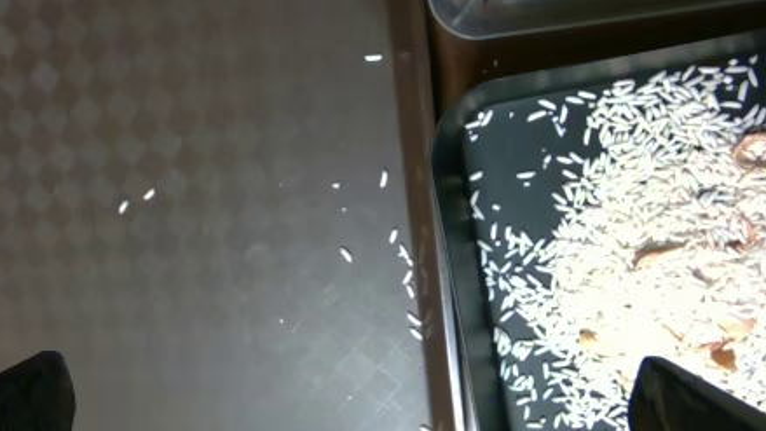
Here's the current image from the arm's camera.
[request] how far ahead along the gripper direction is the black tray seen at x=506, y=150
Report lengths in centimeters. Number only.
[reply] 13.0
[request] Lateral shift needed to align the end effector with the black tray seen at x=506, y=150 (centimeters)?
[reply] right: 6.1
